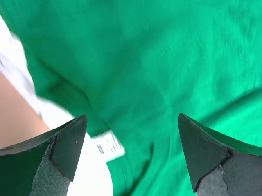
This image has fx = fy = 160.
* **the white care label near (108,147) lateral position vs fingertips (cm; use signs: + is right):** -2.7
